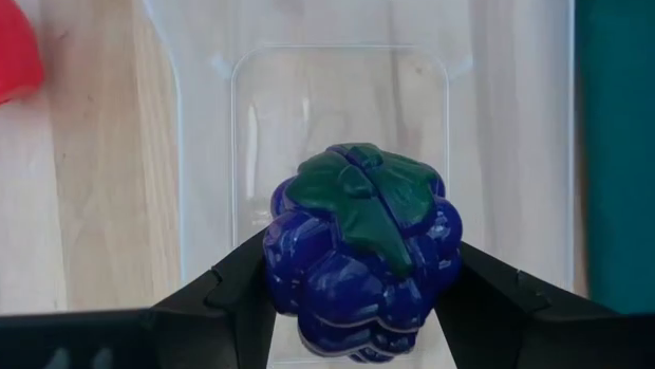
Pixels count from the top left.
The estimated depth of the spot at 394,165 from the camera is 0.083m.
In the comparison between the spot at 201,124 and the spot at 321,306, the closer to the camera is the spot at 321,306.
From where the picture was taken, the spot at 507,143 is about 0.193m away.
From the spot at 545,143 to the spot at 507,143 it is 0.022m.
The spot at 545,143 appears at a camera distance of 0.194m.
